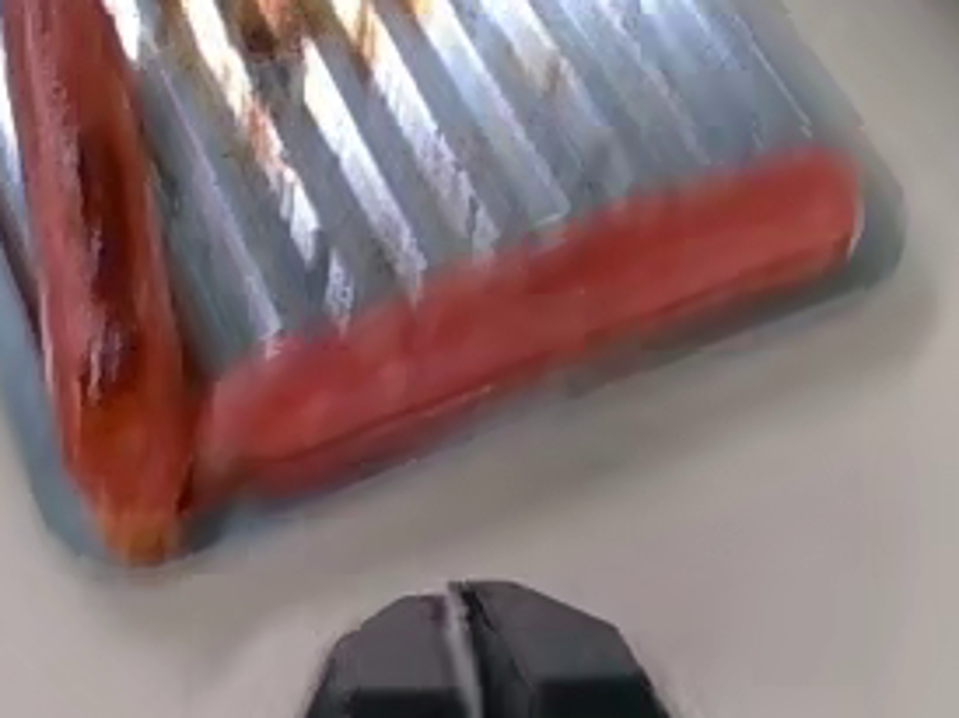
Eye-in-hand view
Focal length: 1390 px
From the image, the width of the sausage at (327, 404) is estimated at 0.02 metres.
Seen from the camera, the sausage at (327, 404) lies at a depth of 0.23 metres.
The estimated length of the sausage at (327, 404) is 0.12 metres.
